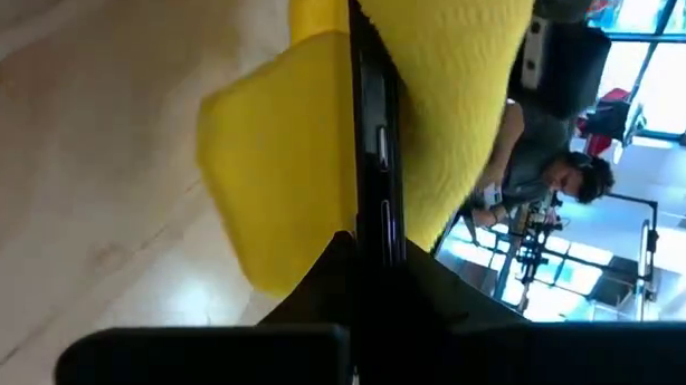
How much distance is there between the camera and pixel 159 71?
162mm

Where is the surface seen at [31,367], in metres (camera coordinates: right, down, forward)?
(-0.125, 0.070, 0.146)

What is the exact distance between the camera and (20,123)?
0.409 feet

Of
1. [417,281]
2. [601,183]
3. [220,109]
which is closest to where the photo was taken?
[417,281]

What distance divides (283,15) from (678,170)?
4269 mm

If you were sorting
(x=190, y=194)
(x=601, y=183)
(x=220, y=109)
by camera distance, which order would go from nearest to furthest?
(x=220, y=109)
(x=190, y=194)
(x=601, y=183)

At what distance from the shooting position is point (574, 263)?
3348mm

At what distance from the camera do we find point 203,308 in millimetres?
220

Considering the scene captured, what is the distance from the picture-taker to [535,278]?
3.458 m

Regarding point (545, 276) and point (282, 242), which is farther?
point (545, 276)

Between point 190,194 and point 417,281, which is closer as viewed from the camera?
point 417,281

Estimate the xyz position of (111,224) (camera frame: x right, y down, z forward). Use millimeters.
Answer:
(-102, 14, 160)

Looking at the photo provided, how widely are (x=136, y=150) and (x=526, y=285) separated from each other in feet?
12.341

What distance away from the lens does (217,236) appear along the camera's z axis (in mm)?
215

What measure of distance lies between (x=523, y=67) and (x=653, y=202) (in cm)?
414.2

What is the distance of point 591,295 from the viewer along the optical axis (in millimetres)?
3312

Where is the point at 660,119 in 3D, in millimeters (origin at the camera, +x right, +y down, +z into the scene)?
(2775, -634, 3147)

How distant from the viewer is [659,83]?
10.142ft

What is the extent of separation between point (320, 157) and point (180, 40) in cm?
10.5

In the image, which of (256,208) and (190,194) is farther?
(190,194)

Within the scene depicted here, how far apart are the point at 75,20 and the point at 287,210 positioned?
10.5 centimetres

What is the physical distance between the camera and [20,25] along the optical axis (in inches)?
4.68

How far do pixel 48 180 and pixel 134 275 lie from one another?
60 mm
